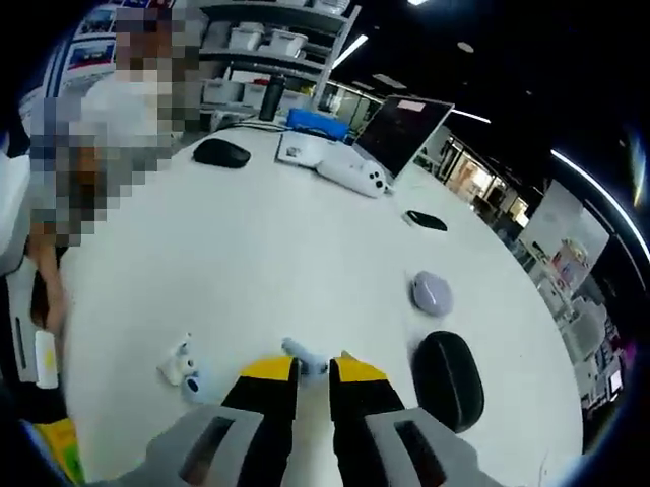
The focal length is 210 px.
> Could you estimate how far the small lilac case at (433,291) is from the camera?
0.191 metres
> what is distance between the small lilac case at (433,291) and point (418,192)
0.500 metres
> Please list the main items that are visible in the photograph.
Table, gripper, computer mouse, screen, dark and lilac cases, small figurine, shelving
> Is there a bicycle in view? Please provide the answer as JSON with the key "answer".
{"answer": "no"}
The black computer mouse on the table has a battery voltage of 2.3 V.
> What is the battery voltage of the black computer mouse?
2.3 V
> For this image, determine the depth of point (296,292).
0.165 metres
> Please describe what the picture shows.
A two-fingered gripper with yellow tips is positioned over a white table bearing assorted small objects, in a room with shelving and ceiling lights.
